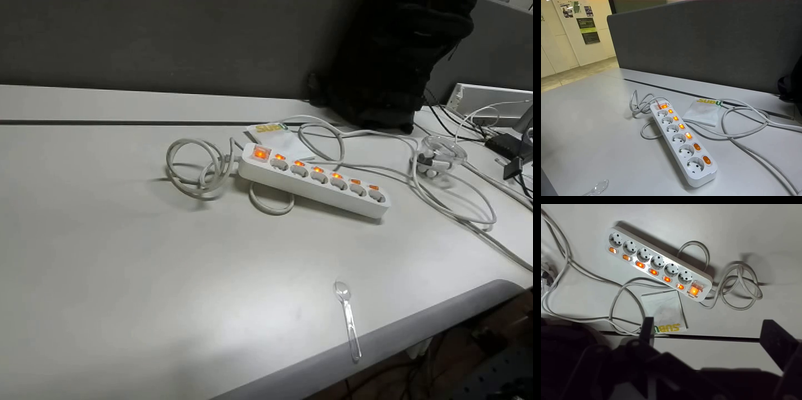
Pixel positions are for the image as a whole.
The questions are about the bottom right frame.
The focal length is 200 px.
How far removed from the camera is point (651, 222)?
0.531 metres

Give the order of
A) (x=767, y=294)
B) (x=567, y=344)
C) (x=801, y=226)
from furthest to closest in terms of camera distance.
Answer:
(x=567, y=344) → (x=767, y=294) → (x=801, y=226)

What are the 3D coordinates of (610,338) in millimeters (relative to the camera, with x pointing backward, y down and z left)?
(-779, 144, 238)

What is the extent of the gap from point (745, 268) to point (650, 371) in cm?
49.9

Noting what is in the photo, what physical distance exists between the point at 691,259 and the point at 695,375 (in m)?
0.502

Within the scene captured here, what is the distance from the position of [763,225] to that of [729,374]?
49.1cm

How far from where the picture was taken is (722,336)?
685 millimetres

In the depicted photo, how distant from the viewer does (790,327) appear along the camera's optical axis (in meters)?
0.615

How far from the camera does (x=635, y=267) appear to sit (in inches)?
22.04

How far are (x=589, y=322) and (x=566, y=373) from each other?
7.67 inches

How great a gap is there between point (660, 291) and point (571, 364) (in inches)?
15.02

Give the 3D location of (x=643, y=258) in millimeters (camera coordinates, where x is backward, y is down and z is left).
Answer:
(-553, -119, 77)

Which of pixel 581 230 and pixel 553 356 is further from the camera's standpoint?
pixel 553 356

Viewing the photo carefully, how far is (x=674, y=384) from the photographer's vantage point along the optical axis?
0.263ft

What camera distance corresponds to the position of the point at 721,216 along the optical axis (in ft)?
1.616

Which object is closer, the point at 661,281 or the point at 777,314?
the point at 661,281

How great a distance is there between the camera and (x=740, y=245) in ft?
1.700

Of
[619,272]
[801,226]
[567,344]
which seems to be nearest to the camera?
[801,226]

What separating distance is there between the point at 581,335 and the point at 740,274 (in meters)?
0.590

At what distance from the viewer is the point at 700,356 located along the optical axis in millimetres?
744

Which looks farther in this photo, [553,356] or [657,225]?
[553,356]

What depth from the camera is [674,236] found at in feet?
1.768

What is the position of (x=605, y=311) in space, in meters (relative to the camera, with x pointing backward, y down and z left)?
(-0.718, 0.036, 0.236)
